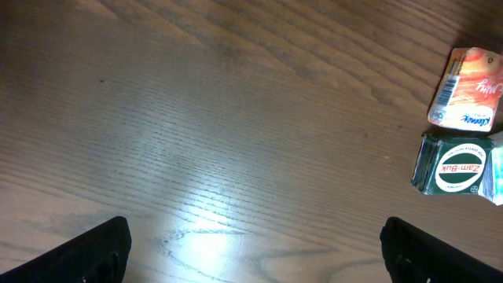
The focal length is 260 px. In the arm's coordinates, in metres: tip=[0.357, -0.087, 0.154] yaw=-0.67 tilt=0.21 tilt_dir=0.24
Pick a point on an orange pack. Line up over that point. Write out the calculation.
Orange pack: pixel (470, 89)
Going straight down, the gripper lands at: (231, 128)
Offset right in the picture ~ 0.220 m
Offset up in the picture ~ 0.041 m
Picture right, in the arm's axes = (cos(yaw), sin(yaw)) = (cos(-0.67), sin(-0.67)) = (0.784, -0.621)
Picture up, in the arm's axes = (-sin(yaw), cos(yaw)) = (0.621, 0.784)
Move = offset right * picture right + offset up * picture up = 0.220 * (0.784, -0.621) + 0.041 * (0.621, 0.784) = (0.198, -0.104) m
Target = tip + move = (0.357, -0.087) + (0.198, -0.104) = (0.555, -0.191) m
Length of the move = sqrt(0.198**2 + (-0.104)**2) = 0.224 m
Lined up before the move (within 0.02 m)? 0.224 >= 0.02, so no
